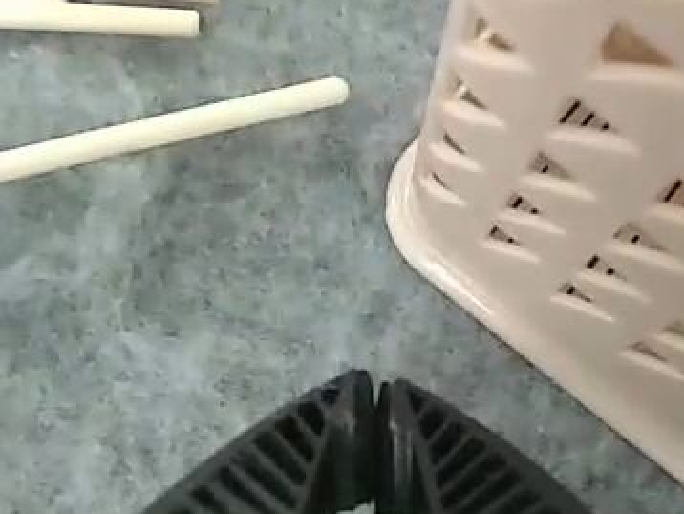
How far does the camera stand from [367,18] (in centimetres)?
19.5

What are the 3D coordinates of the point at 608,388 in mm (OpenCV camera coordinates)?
(51, 25, 163)

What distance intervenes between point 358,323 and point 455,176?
1.74 inches

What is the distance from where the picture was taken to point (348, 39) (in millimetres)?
194

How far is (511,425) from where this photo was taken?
0.552ft

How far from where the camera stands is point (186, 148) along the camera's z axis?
0.184 metres

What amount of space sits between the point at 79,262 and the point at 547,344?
0.093 m

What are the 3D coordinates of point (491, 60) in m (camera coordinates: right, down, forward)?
(0.019, -0.025, 0.111)

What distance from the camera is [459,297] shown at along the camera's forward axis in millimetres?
172

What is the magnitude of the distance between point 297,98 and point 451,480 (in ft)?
0.337

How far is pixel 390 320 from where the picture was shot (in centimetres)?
17.4

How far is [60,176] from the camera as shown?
7.14 inches

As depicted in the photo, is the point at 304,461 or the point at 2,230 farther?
the point at 2,230

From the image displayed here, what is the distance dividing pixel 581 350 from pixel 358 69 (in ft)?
0.258

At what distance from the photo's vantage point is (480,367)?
0.172m

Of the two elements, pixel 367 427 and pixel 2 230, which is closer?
pixel 367 427

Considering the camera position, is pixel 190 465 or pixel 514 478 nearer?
pixel 514 478

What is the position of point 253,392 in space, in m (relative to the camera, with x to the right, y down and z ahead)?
(-0.017, 0.026, 0.169)

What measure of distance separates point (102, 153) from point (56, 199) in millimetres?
13

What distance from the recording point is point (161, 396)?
0.553 feet

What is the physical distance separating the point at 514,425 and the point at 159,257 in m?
0.078
